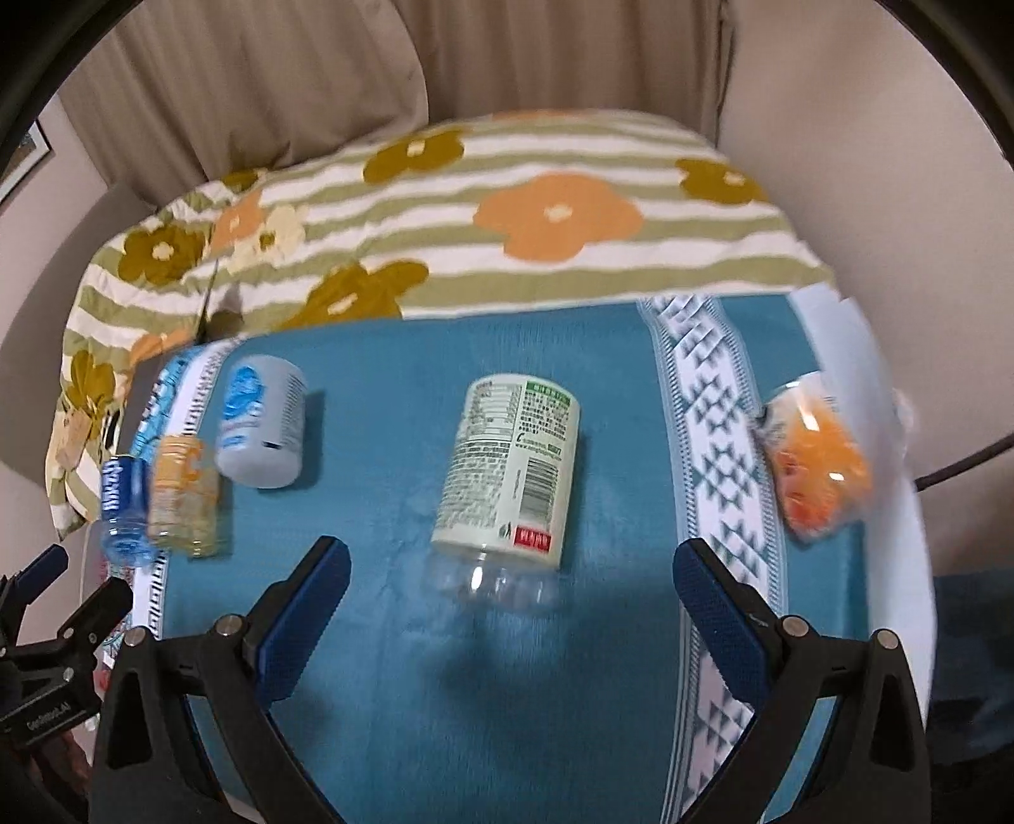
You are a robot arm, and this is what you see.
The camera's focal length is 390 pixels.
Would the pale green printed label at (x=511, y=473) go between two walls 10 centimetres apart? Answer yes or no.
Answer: yes
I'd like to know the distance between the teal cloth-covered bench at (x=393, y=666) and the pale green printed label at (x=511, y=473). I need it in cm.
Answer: 13.6 centimetres
